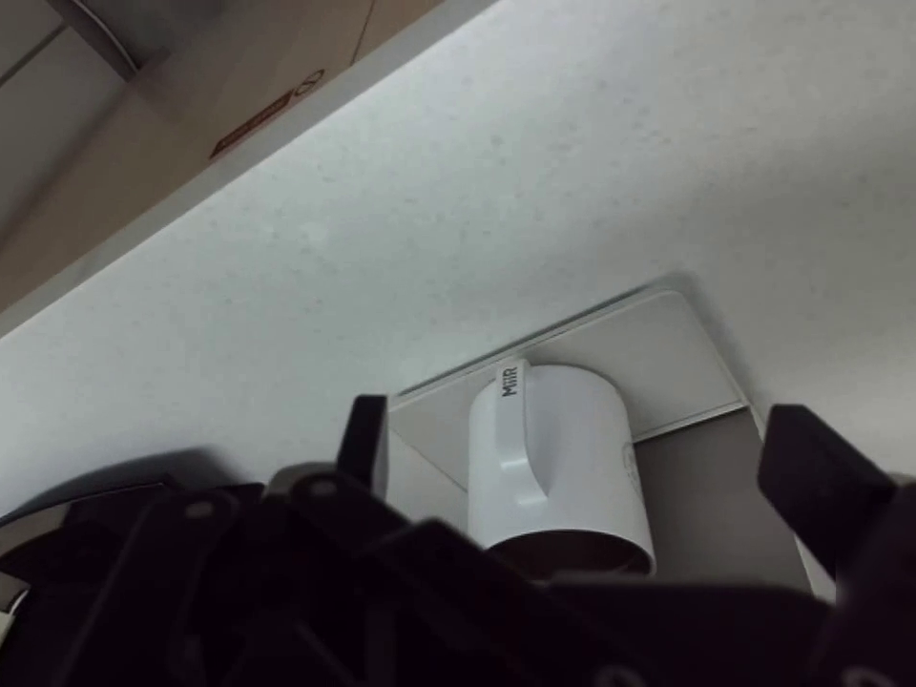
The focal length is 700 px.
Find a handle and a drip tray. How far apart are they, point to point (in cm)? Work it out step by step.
Handle: at (514, 370), depth ~ 32.4 cm
Drip tray: at (637, 340), depth ~ 34.7 cm
Difference in the image plane ~ 6.5 cm
Depth difference = 34.7 - 32.4 = 2.3 cm
Distance = sqrt(difference in the image plane**2 + depth difference**2) = sqrt(6.5**2 + 2.3**2) = 6.9 cm
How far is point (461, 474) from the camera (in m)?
0.42
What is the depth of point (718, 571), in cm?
33.1
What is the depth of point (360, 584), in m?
0.10
